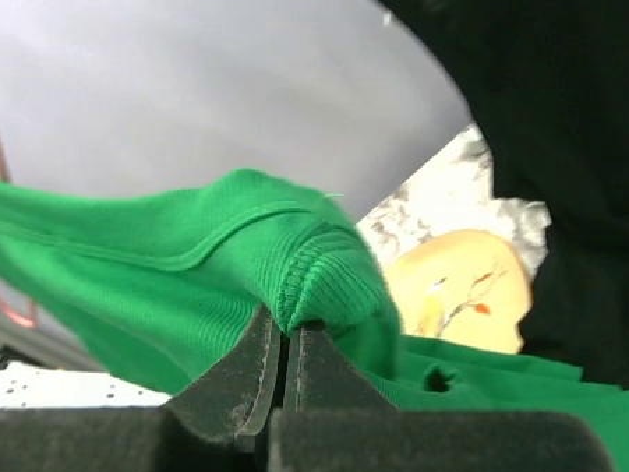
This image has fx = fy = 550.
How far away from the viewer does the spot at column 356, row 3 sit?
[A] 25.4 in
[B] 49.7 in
[A] 25.4 in
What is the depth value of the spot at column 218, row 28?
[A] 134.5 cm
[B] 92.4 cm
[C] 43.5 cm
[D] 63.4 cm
[D] 63.4 cm
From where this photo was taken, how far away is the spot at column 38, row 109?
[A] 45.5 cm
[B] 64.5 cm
[B] 64.5 cm
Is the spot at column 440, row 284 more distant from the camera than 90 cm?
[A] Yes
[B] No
[B] No
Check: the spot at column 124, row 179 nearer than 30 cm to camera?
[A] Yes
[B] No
[B] No
